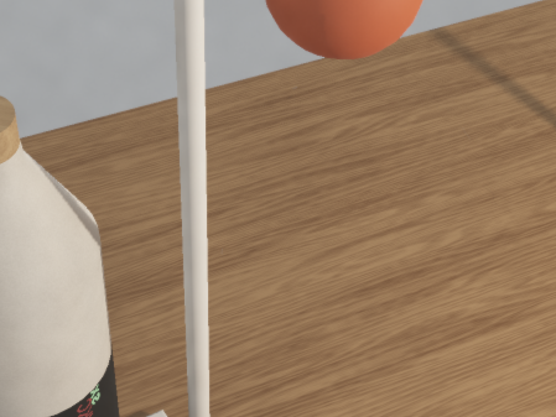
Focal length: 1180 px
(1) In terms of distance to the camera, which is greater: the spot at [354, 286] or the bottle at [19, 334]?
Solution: The spot at [354, 286]
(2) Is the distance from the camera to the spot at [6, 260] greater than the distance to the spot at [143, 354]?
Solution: No
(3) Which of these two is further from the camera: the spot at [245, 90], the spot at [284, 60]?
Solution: The spot at [284, 60]
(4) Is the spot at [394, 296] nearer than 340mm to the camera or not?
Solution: No
